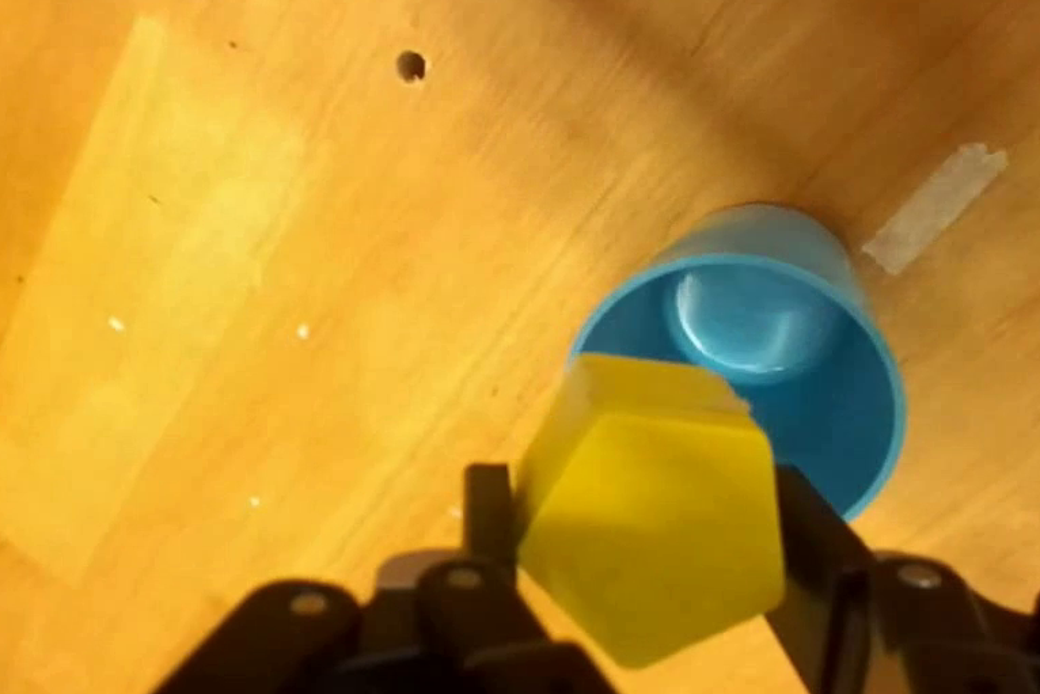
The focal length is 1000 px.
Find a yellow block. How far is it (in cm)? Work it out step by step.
Pixel: (653, 537)
Edges: (519, 512), (778, 512)
Size in pixels = 778 - 519 = 259 px
True size ≈ 3.7 cm
Distance = focal length × true size / size in pixels = 1000 × 3.7 / 259 = 14.3 cm
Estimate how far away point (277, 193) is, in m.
0.339
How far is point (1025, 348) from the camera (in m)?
0.284
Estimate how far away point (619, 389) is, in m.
0.154
